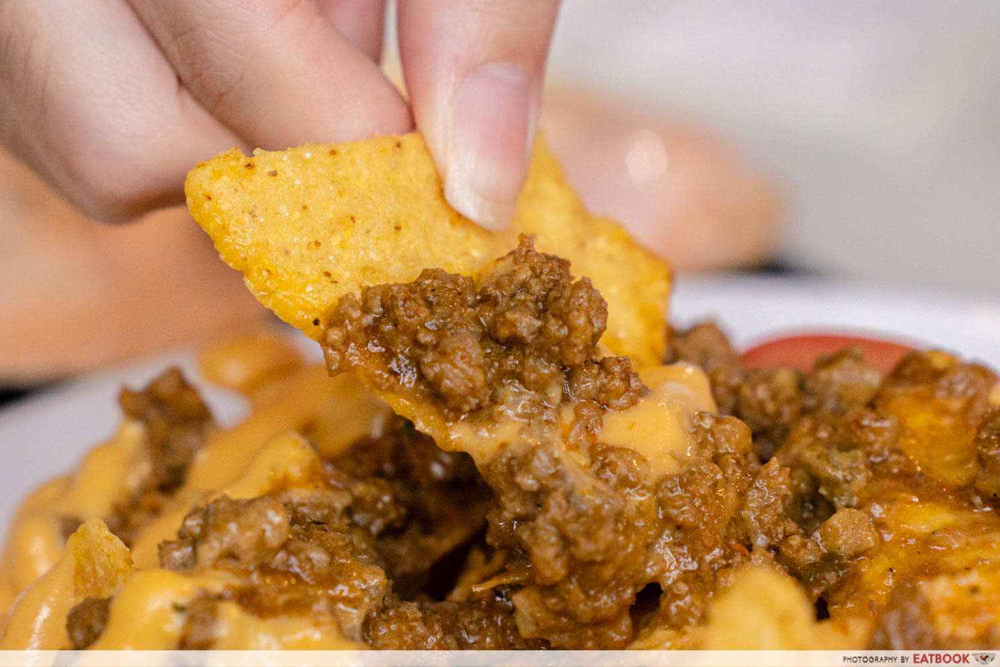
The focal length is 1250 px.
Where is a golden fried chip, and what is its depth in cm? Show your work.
Position in the image: (402, 230)
Opposite edges: (190, 198), (666, 270)
Apparent span = √((666 − 190)² + (270 − 198)²) = 481 px
Actual span ≈ 5.2 cm
Distance = focal length × actual span ÷ apparent span = 1250 × 5.2 ÷ 481 = 13.5 cm
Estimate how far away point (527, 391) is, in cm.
12.6
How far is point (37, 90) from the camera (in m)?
0.149
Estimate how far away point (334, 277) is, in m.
0.130
